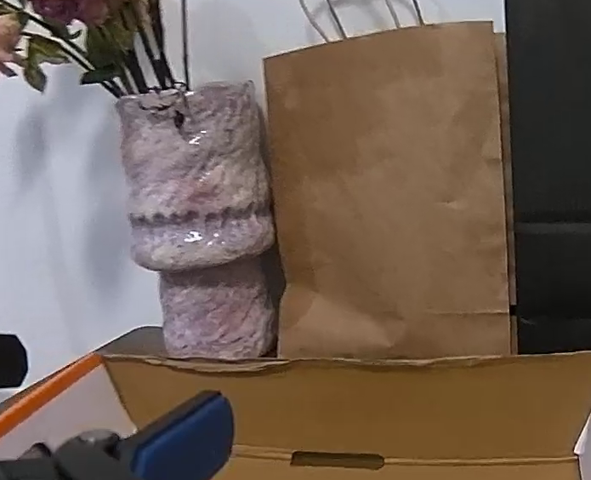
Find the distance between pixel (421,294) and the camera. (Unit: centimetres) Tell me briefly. About 47.6cm.
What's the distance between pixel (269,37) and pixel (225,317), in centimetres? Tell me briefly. Looks like 26.2cm.
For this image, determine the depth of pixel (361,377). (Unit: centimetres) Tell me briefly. About 36.3cm.
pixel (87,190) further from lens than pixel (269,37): yes
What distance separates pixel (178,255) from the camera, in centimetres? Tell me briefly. 52.6cm from the camera.
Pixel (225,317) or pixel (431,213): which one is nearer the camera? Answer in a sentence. That's pixel (431,213).
